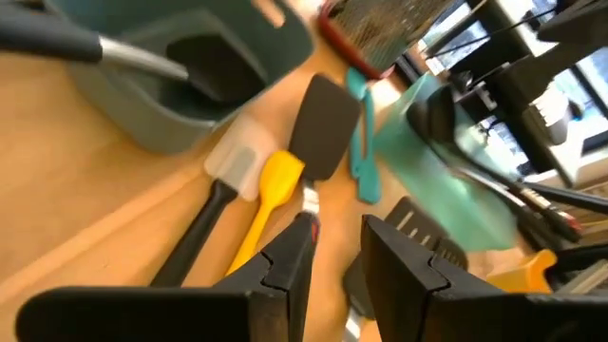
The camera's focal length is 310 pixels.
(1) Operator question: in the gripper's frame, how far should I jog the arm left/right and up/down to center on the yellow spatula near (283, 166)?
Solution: left by 0.035 metres, down by 0.047 metres
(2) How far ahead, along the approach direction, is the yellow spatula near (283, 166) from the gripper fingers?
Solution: 0.207 metres
